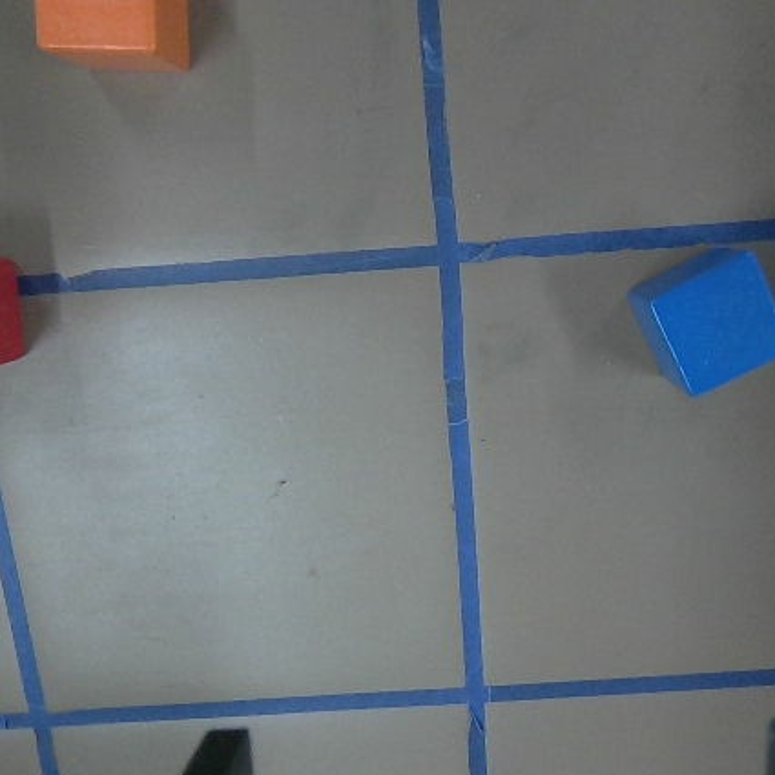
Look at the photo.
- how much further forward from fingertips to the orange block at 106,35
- 8.2 inches
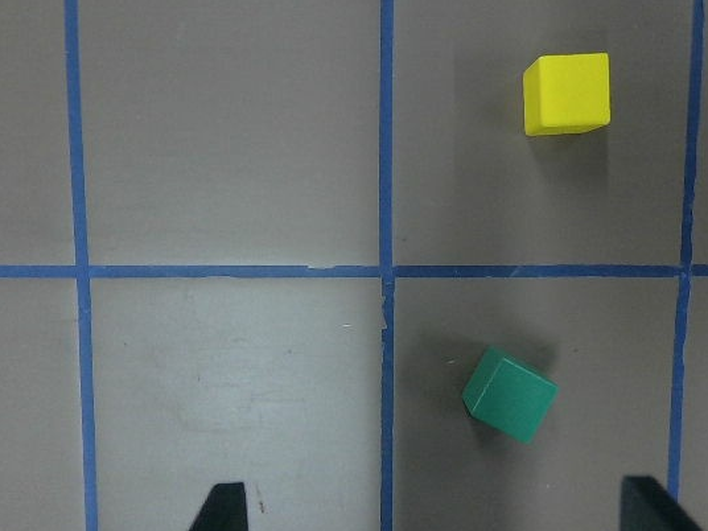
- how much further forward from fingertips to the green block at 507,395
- 11.2 inches
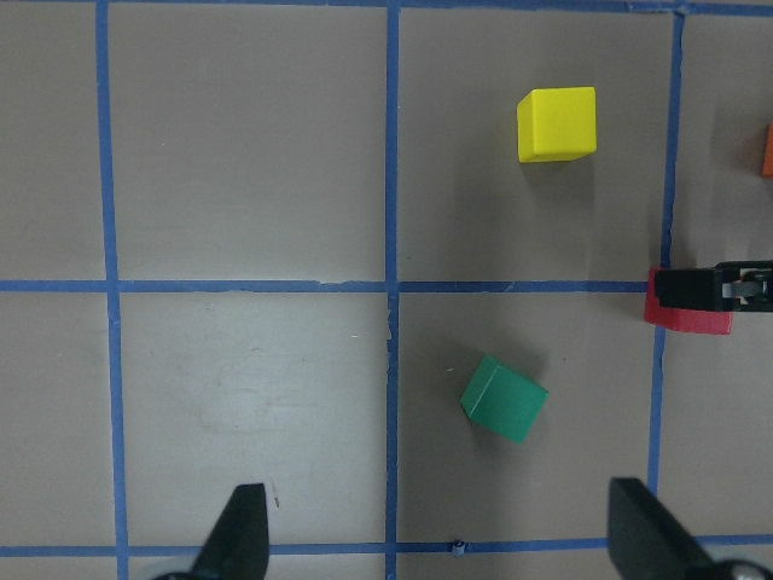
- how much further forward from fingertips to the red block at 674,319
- 11.6 inches
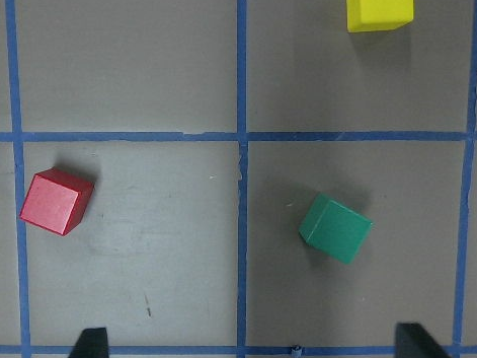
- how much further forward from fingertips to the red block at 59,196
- 11.7 inches
